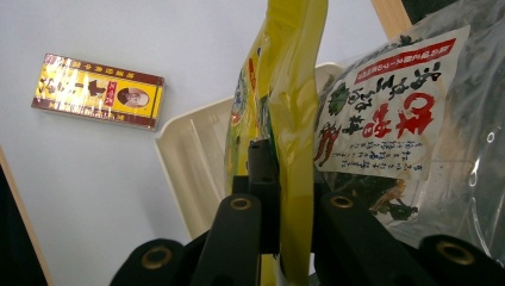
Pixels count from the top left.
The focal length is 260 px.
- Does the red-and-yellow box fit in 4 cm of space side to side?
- Nope
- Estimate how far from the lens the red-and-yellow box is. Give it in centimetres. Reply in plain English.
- It's roughly 27 cm from the lens.
